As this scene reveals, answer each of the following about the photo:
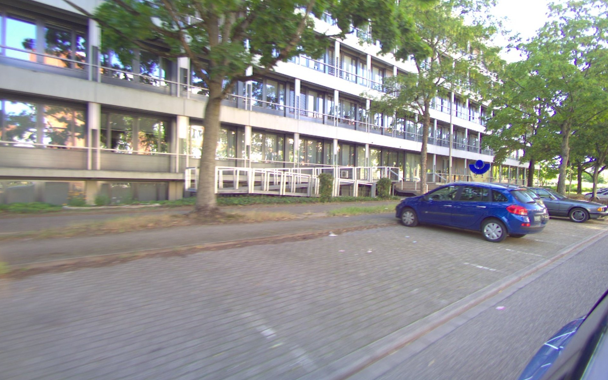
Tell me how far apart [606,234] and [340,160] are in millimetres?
17340

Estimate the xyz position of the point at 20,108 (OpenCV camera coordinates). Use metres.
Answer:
(-12.02, -3.33, 13.27)

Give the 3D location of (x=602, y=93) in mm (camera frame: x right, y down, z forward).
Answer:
(12455, -3900, 13325)

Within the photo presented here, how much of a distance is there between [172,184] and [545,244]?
16.2 meters

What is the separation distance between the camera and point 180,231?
7.28 m

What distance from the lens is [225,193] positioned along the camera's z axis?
1586cm

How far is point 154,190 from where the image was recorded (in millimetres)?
16697

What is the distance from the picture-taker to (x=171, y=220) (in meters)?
7.98

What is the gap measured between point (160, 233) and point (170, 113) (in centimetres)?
1066

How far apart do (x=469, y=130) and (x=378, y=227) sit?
34.4m

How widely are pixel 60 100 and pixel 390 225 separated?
15.0 m

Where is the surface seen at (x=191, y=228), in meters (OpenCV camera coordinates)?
(-2.72, 0.90, 7.66)

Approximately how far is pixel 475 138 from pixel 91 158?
45.9m

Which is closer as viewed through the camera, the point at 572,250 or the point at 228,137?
the point at 572,250

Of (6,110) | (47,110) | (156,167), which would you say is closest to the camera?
(6,110)

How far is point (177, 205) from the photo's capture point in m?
11.8

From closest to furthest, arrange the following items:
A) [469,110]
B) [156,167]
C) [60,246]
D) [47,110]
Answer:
[60,246], [47,110], [156,167], [469,110]

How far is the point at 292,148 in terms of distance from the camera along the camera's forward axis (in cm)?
2264

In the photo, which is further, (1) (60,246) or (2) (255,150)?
(2) (255,150)

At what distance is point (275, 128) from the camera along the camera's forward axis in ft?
65.7

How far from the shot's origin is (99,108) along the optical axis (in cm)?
1404

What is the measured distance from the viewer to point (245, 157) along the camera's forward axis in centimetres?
2015
